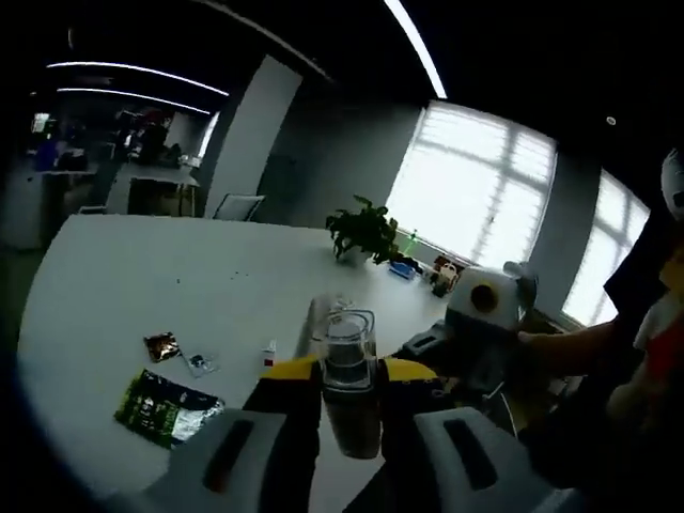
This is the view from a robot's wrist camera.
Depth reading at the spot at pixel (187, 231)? 0.775m.
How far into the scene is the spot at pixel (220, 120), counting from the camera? 2.340m.
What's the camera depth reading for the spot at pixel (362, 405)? 0.092m.
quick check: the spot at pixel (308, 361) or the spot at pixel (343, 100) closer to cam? The spot at pixel (308, 361).
